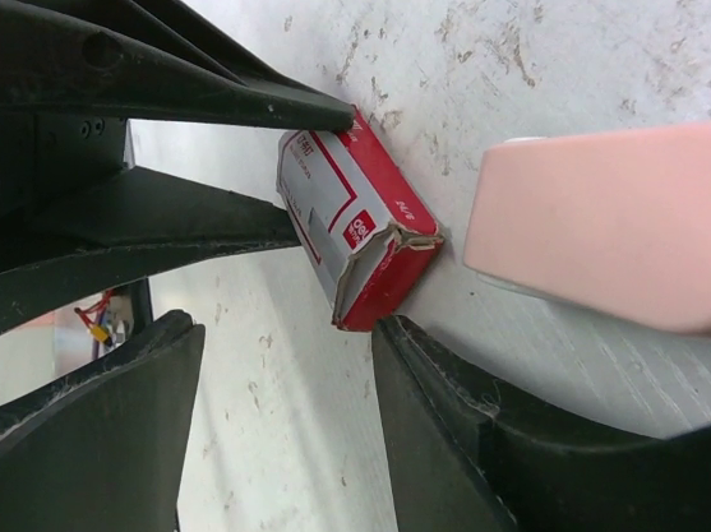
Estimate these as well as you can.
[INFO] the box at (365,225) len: 56mm.
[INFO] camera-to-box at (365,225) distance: 148mm.
